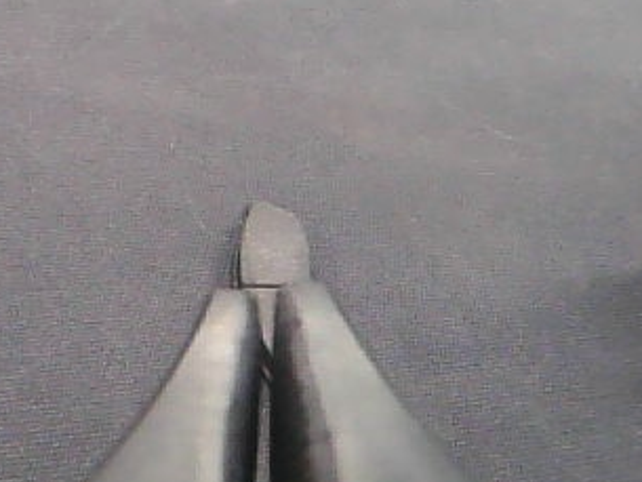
Q1. Measure the straight-line distance from the point at column 586, row 83 to the point at column 455, row 289. (in m)
A1. 0.213

Q2. Measure the straight-line distance from the point at column 363, row 293 to the point at column 443, row 417. (in m)
A2. 0.060

Q3. Measure the straight-line distance from the point at column 205, row 470 to the point at column 3, row 390. (in m)
A3. 0.279

Q4. Say which is more distant from the camera: the point at column 3, row 390 or the point at column 255, row 47.
A4. point at column 255, row 47

